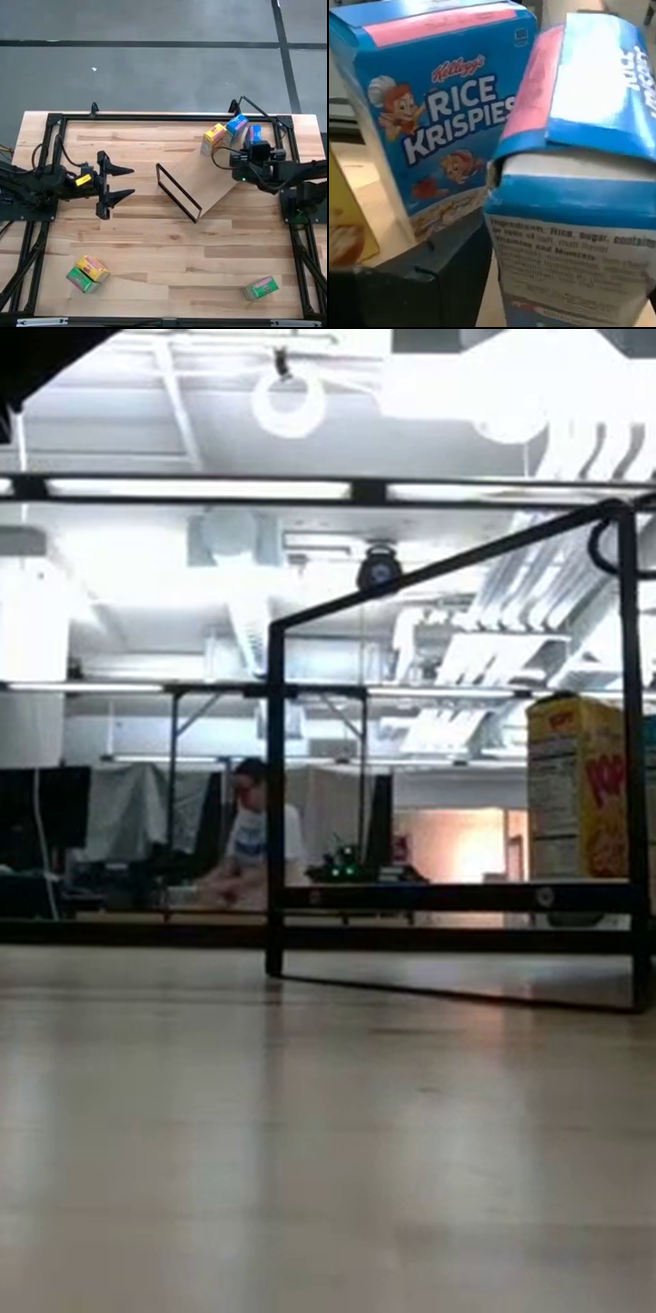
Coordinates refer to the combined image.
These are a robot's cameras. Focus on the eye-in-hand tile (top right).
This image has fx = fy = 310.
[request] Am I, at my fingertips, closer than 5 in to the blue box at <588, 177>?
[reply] Yes
